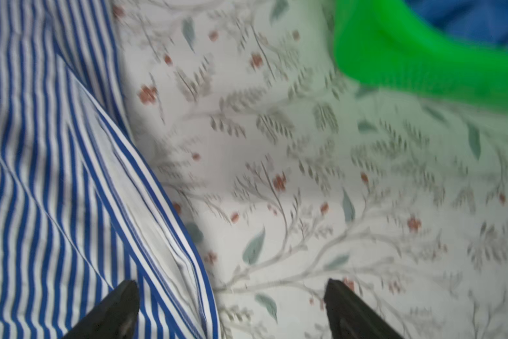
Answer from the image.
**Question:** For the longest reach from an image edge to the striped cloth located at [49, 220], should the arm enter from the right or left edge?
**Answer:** right

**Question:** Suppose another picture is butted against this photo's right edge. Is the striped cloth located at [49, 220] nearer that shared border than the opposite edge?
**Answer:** no

